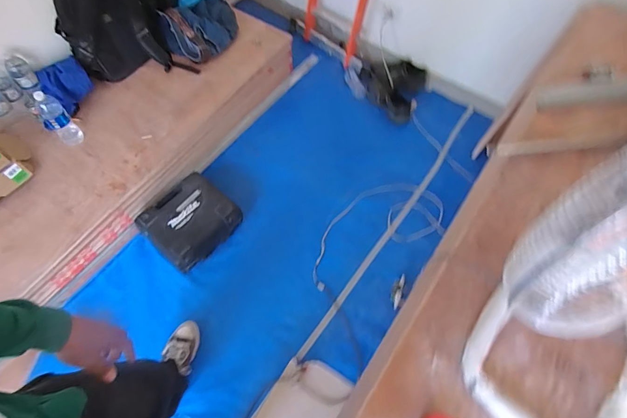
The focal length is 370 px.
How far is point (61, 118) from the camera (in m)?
1.34
